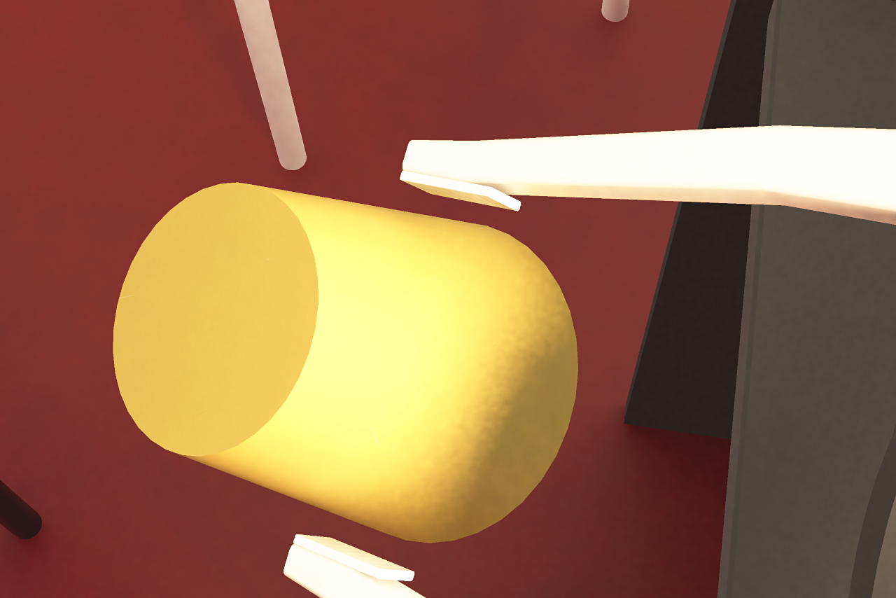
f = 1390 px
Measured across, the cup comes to 6.4 cm.
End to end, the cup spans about 10.0 cm.
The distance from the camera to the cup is 25.9 cm.
